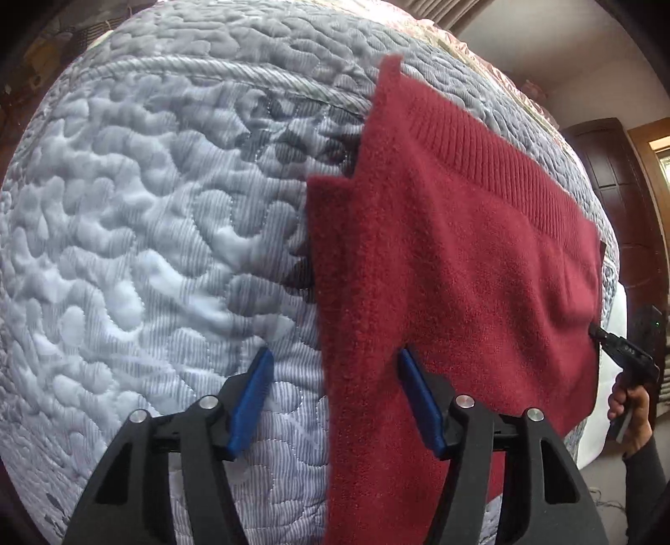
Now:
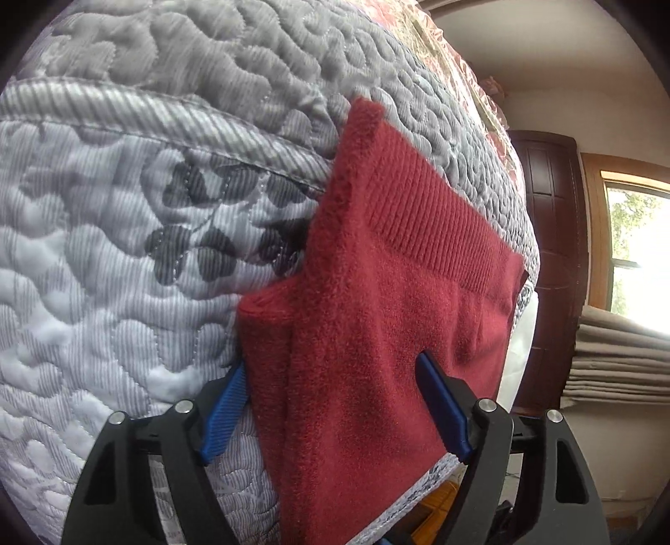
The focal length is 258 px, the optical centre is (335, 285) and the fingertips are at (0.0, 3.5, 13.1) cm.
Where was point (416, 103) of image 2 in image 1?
[439, 73]
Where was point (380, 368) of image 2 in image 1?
[453, 268]
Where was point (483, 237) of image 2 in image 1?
[541, 181]
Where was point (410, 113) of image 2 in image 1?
[435, 78]
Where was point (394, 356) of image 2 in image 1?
[472, 265]
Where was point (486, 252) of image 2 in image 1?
[550, 195]
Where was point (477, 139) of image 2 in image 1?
[510, 104]
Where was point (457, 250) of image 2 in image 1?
[516, 183]
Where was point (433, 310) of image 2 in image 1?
[504, 227]
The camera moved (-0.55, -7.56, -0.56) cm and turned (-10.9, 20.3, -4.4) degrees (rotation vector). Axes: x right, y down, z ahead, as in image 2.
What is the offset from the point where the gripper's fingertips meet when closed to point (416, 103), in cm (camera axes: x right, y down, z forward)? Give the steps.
In image 1: (439, 73)
Lens distortion: too large to triangulate
Depth by eye ≈ 14.7 cm
Right of the camera ≈ 5.9 cm
Down from the camera ≈ -13.3 cm
From the fingertips = (right, down, depth) - fingertips = (5.9, -13.3, 14.7) - (0.0, 3.5, 13.1) = (5.9, -16.8, 1.6) cm
If I closed now, would that point be between the fingertips? no
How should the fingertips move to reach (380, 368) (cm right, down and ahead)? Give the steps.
In image 1: (453, 268)
Lens distortion: small
With the camera's turn undone = (453, 268) rotated by (10.9, -20.3, 4.4) degrees = (359, 226)
Disparity in y = 226 - 368 = -142 px
Pixels from centre = 226 - 285 = -59 px
Depth = (focal length · move down - pixels from centre · move ahead) / disparity = (258 · (-7.56) - (-59) · (-0.56)) / (-142) = (-1950.48 - 33.04) / (-142) = -1983.52 / (-142) = 14.0 cm
Right of the camera ≈ 2.6 cm
Down from the camera ≈ 4.7 cm
From the fingertips = (right, down, depth) - fingertips = (2.6, 4.7, 14.0) - (0.0, 3.5, 13.1) = (2.6, 1.2, 0.9) cm
If I closed now, would that point be between the fingertips? maybe
